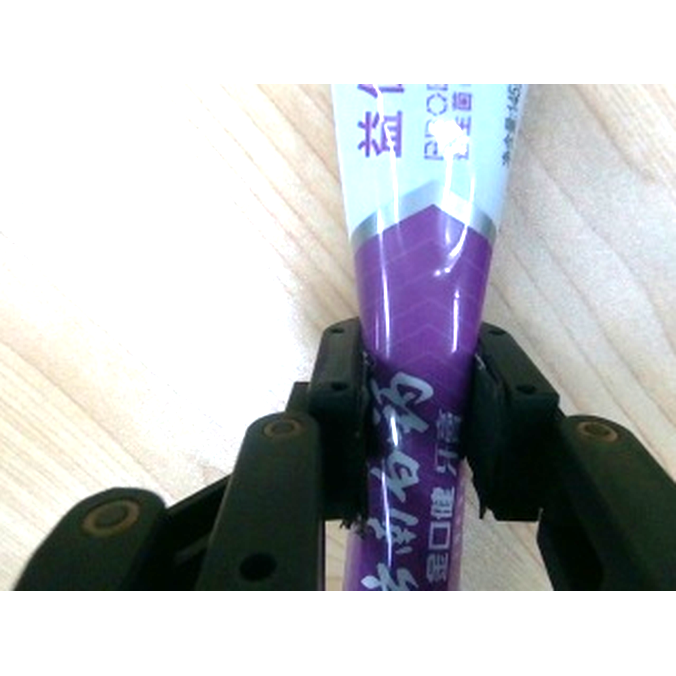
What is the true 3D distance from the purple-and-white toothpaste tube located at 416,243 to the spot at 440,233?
Around 0.004 meters.
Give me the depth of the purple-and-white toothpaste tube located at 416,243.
Around 0.073 meters.
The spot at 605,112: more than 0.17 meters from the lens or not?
Nope.
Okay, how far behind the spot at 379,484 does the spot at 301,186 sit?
Around 0.023 meters.
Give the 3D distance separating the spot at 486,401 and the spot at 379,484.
Around 0.024 meters.
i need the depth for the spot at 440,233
Around 0.072 meters.
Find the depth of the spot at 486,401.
Around 0.077 meters.
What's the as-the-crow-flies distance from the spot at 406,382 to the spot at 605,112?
Around 0.078 meters.
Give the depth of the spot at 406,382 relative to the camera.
Around 0.078 meters.
